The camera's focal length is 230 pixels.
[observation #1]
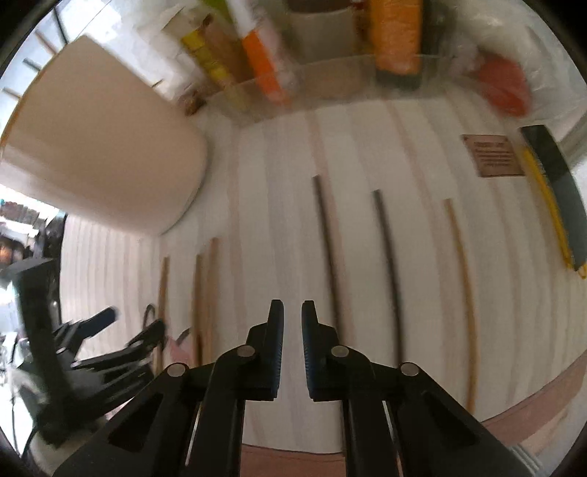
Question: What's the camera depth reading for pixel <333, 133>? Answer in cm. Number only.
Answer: 17.5

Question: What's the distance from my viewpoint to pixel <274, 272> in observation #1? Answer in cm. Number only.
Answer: 16.8

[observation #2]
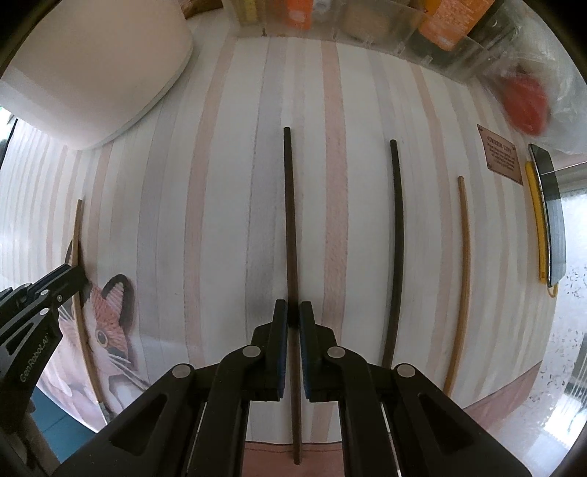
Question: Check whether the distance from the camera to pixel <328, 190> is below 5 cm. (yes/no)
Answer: no

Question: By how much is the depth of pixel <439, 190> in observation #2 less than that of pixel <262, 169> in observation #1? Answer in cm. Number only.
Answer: 6.7

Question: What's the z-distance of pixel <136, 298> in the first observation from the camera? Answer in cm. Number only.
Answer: 21.2

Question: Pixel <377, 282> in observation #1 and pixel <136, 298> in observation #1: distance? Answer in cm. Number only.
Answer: 25.0

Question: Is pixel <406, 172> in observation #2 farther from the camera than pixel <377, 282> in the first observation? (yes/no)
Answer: no

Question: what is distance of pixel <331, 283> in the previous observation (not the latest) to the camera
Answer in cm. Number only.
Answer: 15.4

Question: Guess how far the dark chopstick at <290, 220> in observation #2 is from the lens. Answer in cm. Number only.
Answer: 11.8

